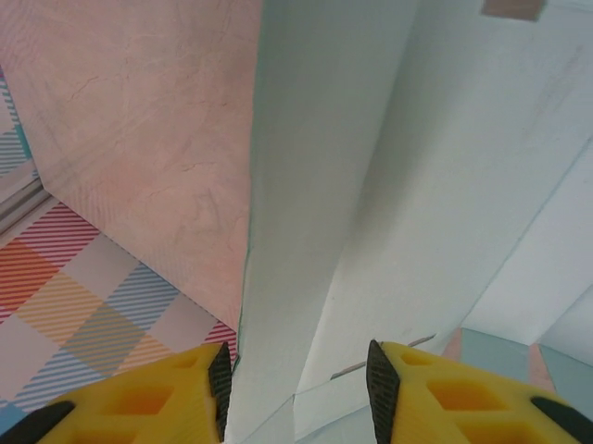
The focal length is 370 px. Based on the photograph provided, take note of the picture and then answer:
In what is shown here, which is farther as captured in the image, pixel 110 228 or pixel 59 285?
pixel 59 285

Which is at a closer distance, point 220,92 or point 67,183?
point 220,92

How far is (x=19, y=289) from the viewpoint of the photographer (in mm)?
560

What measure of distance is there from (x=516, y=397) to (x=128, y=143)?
0.35 m

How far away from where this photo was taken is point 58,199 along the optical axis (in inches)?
22.41

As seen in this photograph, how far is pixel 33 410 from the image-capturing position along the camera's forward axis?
0.51m

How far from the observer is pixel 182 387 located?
67 mm

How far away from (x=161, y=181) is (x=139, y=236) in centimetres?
18.2

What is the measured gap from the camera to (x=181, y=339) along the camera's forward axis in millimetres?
627

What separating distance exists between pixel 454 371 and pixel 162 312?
2.065 ft

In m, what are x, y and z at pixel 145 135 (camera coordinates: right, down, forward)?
(-0.127, -0.076, 0.312)

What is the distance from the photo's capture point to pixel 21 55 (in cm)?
31.7

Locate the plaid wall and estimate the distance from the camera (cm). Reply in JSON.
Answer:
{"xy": [74, 314], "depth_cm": 57.7}

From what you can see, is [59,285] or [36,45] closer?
[36,45]

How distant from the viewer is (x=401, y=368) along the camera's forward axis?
72 millimetres

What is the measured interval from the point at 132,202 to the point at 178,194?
106 mm

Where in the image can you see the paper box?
(372,185)

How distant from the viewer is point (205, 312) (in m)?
0.66

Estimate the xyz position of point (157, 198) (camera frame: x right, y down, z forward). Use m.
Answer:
(-0.143, -0.027, 0.388)
